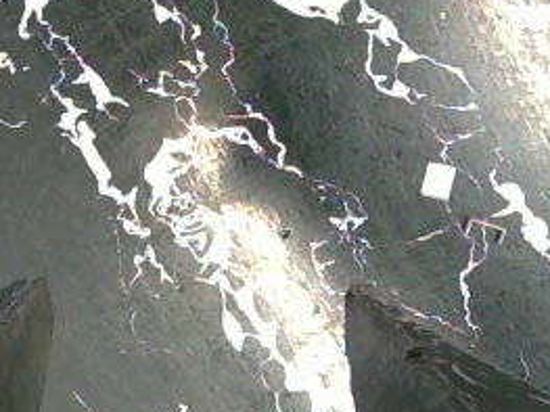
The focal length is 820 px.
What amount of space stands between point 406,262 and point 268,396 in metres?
0.07

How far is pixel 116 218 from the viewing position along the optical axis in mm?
309

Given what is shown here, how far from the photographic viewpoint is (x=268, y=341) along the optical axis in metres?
0.32

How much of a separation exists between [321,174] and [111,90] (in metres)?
0.08

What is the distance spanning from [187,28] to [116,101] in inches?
1.50

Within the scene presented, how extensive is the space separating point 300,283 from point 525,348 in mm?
86

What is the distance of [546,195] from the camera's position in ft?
0.98

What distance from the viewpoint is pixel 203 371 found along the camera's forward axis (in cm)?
31.9

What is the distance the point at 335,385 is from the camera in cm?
31.7

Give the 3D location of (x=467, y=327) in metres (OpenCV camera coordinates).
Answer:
(0.071, 0.045, 0.309)

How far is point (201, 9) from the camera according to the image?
29.3 cm

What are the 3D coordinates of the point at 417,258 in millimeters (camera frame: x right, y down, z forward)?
(52, 19, 305)

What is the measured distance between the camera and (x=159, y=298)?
314 millimetres

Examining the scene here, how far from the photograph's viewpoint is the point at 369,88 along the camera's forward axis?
0.967ft

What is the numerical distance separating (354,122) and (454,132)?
0.04 meters

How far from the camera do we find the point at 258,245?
0.31 m

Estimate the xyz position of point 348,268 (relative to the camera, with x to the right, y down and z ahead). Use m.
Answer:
(0.027, 0.023, 0.308)
